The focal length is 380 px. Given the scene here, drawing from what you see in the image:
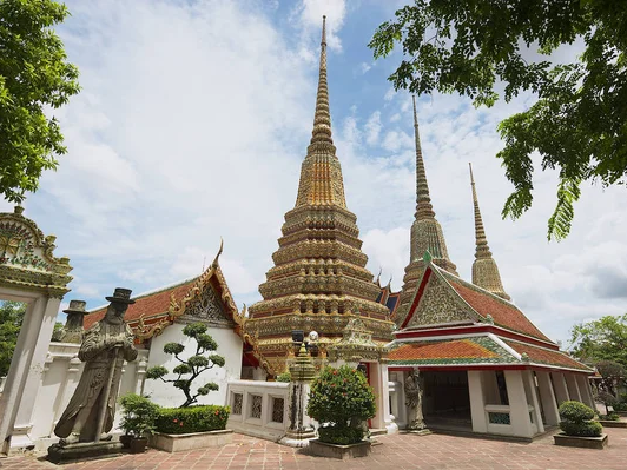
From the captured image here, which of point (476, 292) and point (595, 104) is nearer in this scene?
point (595, 104)

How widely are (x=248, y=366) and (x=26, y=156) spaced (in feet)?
30.0

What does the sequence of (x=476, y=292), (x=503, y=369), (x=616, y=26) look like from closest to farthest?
(x=616, y=26) → (x=503, y=369) → (x=476, y=292)

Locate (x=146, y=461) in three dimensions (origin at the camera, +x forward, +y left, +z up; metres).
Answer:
(7.64, 3.26, -4.45)

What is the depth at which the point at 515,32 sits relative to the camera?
3495 mm

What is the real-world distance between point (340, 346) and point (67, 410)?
256 inches

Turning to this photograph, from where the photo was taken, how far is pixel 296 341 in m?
11.0

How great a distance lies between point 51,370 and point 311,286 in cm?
1224

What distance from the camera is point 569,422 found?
34.6 feet

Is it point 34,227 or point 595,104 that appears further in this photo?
point 34,227

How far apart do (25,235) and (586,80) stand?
11259 millimetres

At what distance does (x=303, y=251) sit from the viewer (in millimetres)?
20946

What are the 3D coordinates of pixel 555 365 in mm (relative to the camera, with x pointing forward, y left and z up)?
(13631, -8896, -4803)

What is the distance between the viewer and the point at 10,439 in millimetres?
8088

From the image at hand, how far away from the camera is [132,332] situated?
9.65 m

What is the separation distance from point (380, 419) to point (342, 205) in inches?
568

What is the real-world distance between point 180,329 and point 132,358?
3.21 meters

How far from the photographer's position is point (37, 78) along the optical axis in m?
7.84

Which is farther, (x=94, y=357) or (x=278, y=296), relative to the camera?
(x=278, y=296)

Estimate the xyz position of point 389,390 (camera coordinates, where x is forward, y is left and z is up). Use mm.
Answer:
(13536, -2737, -5567)

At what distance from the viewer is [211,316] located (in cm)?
1233

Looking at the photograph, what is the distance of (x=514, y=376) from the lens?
468 inches

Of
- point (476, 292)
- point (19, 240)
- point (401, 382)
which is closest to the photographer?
point (19, 240)
